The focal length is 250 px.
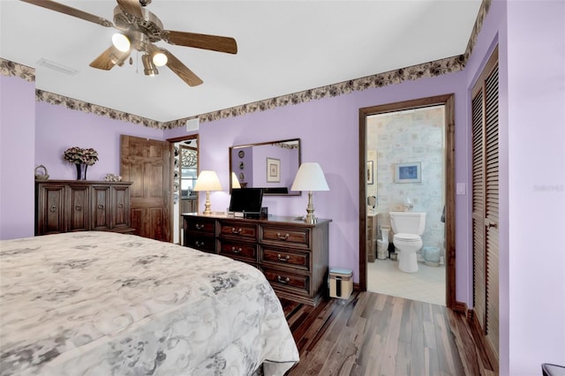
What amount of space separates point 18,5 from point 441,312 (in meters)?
4.10

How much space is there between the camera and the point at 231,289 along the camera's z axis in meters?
1.08

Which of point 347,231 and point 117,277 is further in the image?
point 347,231

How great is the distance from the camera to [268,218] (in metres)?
2.96

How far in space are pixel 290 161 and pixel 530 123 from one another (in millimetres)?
2289

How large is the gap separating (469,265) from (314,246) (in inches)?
54.8

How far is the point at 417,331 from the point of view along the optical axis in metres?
2.02

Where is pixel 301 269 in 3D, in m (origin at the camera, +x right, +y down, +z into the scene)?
(0.19, 0.84, 2.56)

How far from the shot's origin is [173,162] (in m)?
4.58

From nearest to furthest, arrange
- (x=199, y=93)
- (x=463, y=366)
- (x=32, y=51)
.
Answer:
(x=463, y=366)
(x=32, y=51)
(x=199, y=93)

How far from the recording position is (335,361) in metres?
1.68

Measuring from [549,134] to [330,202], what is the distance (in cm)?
195

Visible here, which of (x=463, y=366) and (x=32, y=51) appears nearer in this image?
(x=463, y=366)

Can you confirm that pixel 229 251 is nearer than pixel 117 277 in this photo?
No

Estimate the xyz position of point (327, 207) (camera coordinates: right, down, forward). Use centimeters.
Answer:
(54, 24, 297)

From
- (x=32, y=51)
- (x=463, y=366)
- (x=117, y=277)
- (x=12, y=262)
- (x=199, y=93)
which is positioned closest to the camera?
(x=117, y=277)

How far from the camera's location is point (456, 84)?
2.37m

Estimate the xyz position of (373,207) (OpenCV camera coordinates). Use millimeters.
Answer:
(1618, 352, 4430)

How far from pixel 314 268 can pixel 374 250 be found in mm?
2008

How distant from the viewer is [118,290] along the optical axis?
0.95 meters

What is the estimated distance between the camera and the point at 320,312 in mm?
2369

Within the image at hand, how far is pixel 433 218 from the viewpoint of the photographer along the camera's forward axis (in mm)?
4090

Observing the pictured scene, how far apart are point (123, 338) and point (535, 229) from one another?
5.73 ft
